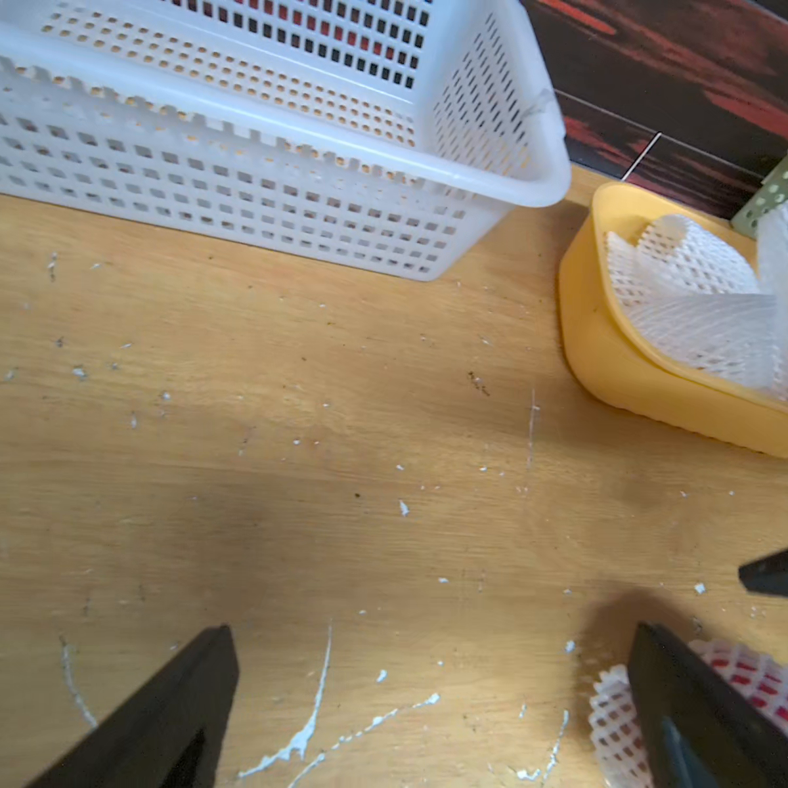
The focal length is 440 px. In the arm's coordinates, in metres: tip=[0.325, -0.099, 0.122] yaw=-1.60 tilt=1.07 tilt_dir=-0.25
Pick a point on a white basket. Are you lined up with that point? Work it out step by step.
White basket: at (350, 176)
Spot straight below the gripper: (327, 672)
Error right in the image ≈ -0.025 m (measured in the arm's xy plane; from this camera angle, the point appears right of the landing spot)
Error up in the image ≈ 0.184 m
Image right, in the arm's axes = (cos(yaw), sin(yaw)) = (cos(-1.60), sin(-1.60)) = (-0.029, -1.000)
Image up, in the arm's axes = (-sin(yaw), cos(yaw)) = (1.000, -0.029)
Move = error right × image right + error up × image up = -0.025 × (-0.029, -1.000) + 0.184 × (1.000, -0.029) = (0.185, 0.020) m
Goal = tip + move = (0.325, -0.099) + (0.185, 0.020) = (0.510, -0.079) m
Length of the move = √(0.185² + 0.020²) = 0.186 m
Lined up (within 0.02 m)? 0.186 ≥ 0.02, so no
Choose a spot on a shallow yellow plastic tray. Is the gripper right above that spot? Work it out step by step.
Shallow yellow plastic tray: at (626, 373)
Spot straight below the gripper: (327, 672)
Error right in the image ≈ 0.163 m
Error up in the image ≈ 0.153 m
Image right, in the arm's axes = (cos(yaw), sin(yaw)) = (cos(-1.60), sin(-1.60)) = (-0.029, -1.000)
Image up, in the arm's axes = (-sin(yaw), cos(yaw)) = (1.000, -0.029)
Move = error right × image right + error up × image up = 0.163 × (-0.029, -1.000) + 0.153 × (1.000, -0.029) = (0.148, -0.167) m
Goal = tip + move = (0.325, -0.099) + (0.148, -0.167) = (0.473, -0.266) m
Length of the move = √(0.148² + (-0.167)²) = 0.223 m
Lined up (within 0.02 m)? 0.223 ≥ 0.02, so no
